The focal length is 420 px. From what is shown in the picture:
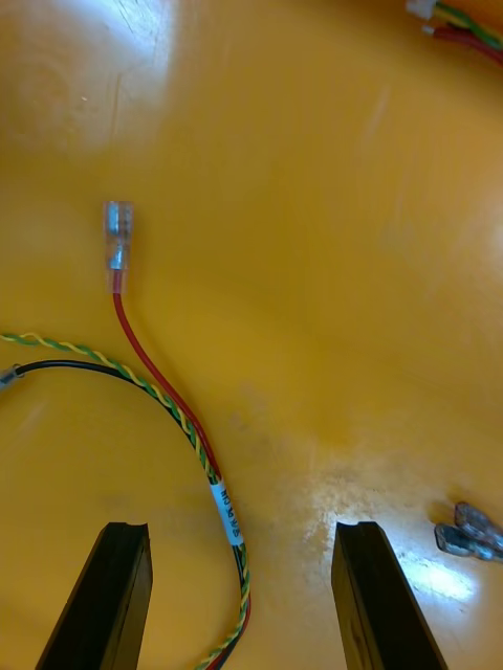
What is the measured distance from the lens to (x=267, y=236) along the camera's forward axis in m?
0.104

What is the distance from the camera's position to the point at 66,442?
0.427 feet

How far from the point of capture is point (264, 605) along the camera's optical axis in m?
0.143

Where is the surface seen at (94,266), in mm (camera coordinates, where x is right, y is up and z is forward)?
(-40, 18, 111)

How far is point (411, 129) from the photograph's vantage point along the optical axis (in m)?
0.093

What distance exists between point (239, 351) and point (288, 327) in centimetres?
1.5

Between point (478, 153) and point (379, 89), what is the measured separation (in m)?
0.027

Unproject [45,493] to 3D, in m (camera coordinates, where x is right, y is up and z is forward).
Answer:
(-0.066, -0.053, 0.138)

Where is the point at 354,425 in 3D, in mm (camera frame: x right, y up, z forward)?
(32, -26, 117)

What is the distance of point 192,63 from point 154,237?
4.1 cm

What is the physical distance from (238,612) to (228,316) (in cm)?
10.9

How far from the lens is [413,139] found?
0.093 metres

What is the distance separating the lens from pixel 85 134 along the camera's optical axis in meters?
0.101

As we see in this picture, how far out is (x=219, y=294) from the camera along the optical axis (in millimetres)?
110

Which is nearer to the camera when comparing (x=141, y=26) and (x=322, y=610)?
(x=141, y=26)

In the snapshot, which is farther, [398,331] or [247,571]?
[247,571]

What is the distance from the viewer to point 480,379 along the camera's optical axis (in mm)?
109

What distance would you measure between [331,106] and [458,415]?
0.281 ft

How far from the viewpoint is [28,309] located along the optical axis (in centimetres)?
11.7

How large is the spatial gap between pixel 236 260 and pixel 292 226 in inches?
0.65

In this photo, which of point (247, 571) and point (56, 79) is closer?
point (56, 79)
